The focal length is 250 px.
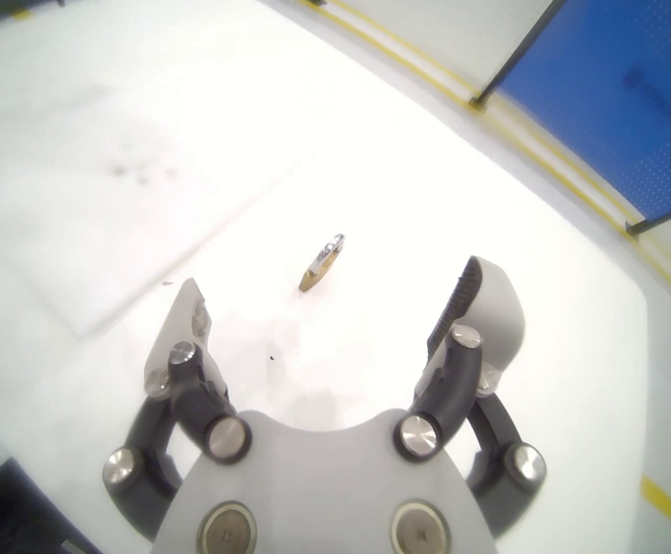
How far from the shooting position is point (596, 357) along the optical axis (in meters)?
0.29

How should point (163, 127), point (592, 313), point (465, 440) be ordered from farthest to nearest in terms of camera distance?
1. point (592, 313)
2. point (163, 127)
3. point (465, 440)

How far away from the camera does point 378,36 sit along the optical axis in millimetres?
1728

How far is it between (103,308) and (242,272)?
0.11 m

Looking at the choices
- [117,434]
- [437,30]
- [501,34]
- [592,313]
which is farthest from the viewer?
[437,30]

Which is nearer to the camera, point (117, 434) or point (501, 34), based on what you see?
point (117, 434)

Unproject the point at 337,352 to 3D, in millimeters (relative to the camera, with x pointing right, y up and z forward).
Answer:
(4, -76, 222)

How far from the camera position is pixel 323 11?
5.656 ft

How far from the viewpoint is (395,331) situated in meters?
0.24

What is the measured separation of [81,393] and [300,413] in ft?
0.51

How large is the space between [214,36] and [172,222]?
0.32 m

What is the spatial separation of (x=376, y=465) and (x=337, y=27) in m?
2.36

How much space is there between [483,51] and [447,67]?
24.0 cm

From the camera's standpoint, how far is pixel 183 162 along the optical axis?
0.829ft

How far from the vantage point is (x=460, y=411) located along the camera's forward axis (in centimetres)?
6.3

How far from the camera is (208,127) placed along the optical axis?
10.97 inches

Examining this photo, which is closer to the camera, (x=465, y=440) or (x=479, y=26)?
(x=465, y=440)

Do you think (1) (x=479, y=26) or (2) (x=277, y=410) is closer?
(2) (x=277, y=410)

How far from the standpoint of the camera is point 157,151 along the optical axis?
250mm

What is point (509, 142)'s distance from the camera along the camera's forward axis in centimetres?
161.1

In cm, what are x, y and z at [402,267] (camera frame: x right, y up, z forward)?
(7.6, -0.1, 27.3)

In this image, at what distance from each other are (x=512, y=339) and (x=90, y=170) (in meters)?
0.34

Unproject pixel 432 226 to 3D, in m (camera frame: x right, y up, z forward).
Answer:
(0.122, 0.048, 0.306)
